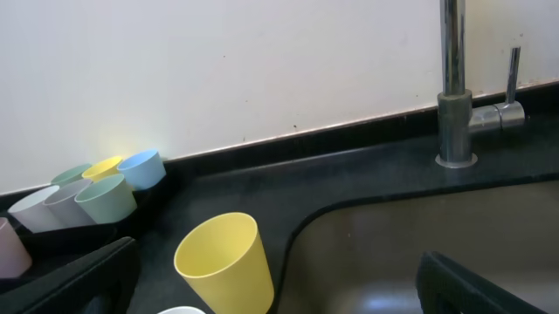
Question: To make the tap bump the yellow cup by a sideways shove, should the shove go leftward or rightward, as the camera sees it?
Answer: leftward

Question: If your gaze crosses the photo side to side and lands on the yellow cup earlier than the tap, which edge is it heading toward, right or left?
Answer: right

Question: Which of the yellow cup or the tap leaves more empty space between itself and the bottom of the image?
Answer: the tap

Question: If this image were a map with north pointing down, which of the tap or the yellow cup would lie further north?
Answer: the yellow cup

